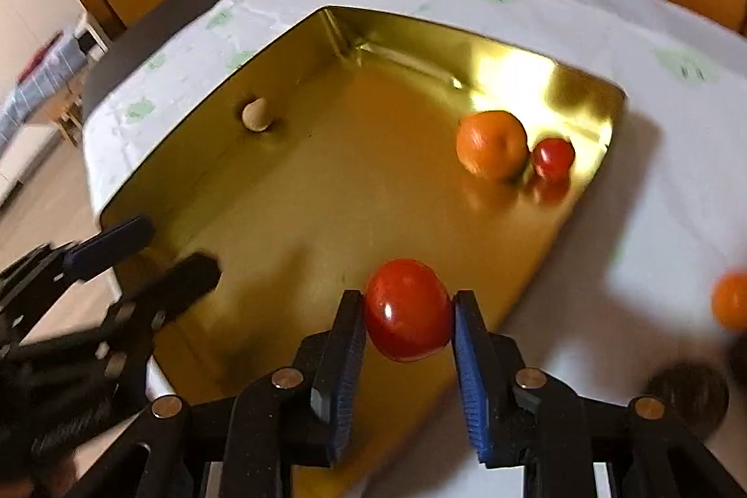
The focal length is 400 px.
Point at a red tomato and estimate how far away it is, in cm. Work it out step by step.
Position in the image: (407, 300)
Edge pixels: (390, 260), (422, 357)
Span in the image = √((422 - 390)² + (357 - 260)²) = 102 px
True span ≈ 3.0 cm
Distance from the camera = focal length · true span / span in the image = 400 · 3.0 / 102 = 11.8 cm
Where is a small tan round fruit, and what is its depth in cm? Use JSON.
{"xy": [258, 118], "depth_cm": 31.0}
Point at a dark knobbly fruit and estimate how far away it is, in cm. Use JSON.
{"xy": [693, 388], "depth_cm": 13.5}
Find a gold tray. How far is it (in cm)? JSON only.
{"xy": [356, 179], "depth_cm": 27.3}
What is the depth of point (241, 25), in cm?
47.7
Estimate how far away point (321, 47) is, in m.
0.351
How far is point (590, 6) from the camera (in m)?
0.330
